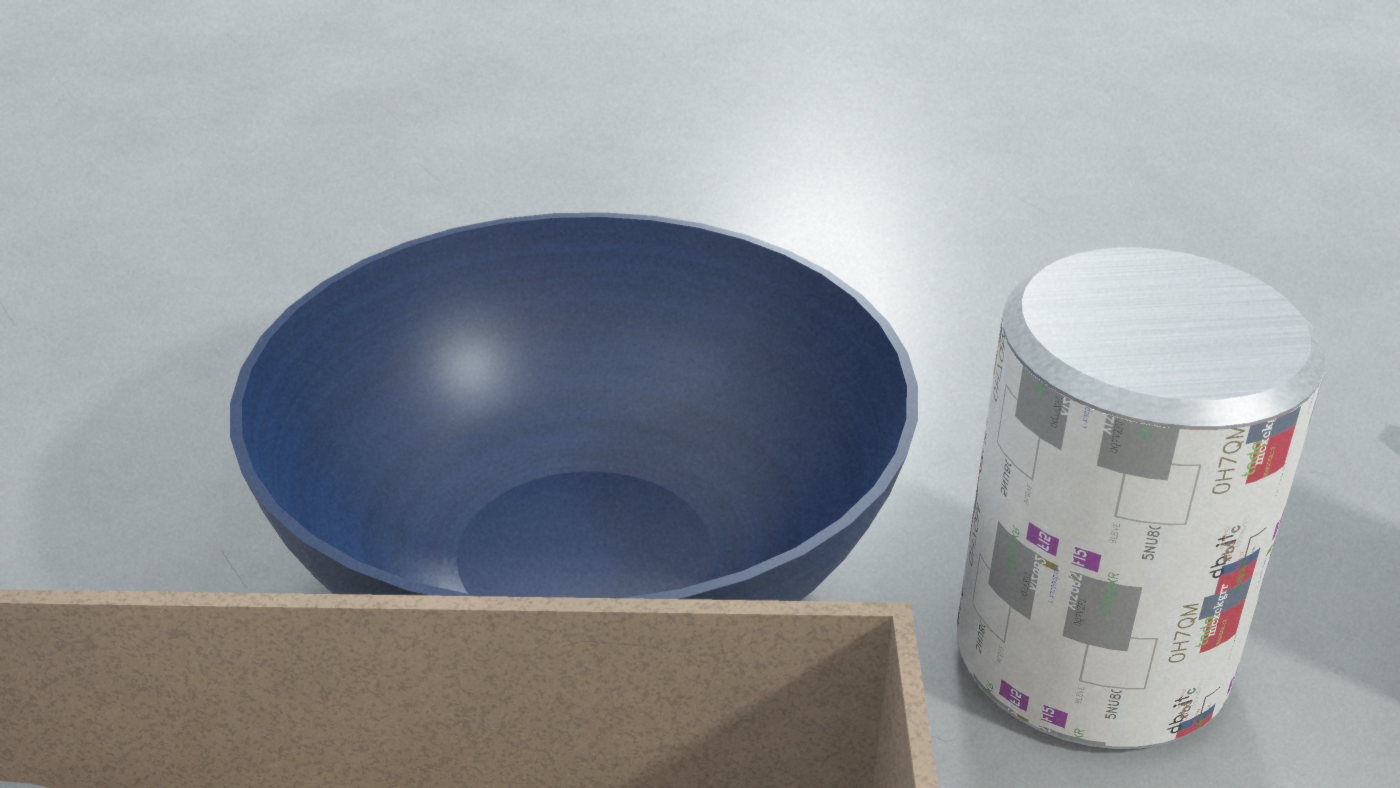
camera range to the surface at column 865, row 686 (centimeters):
35.1
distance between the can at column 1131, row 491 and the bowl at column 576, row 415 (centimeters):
20.0
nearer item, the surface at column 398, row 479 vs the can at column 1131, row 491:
can at column 1131, row 491
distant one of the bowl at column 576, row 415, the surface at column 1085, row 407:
bowl at column 576, row 415
